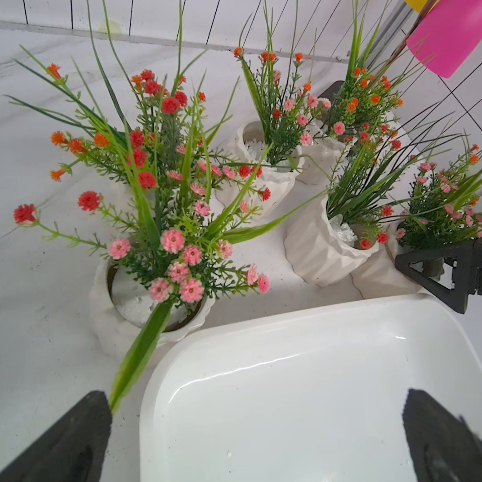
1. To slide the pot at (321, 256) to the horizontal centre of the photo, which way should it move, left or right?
left
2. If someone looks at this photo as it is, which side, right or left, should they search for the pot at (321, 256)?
right
